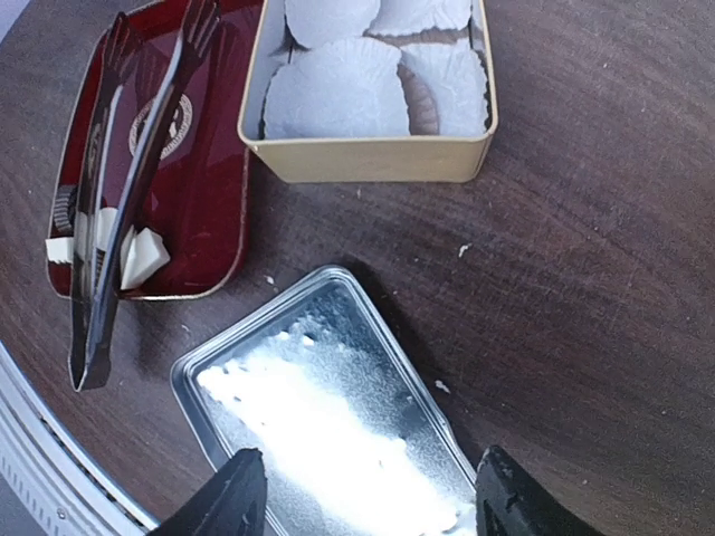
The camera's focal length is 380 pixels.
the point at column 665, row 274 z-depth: 0.17 metres
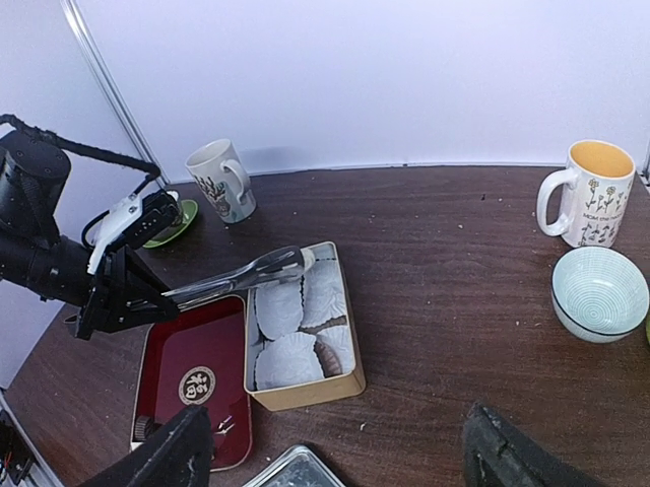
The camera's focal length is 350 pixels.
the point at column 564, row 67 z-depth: 0.40 metres
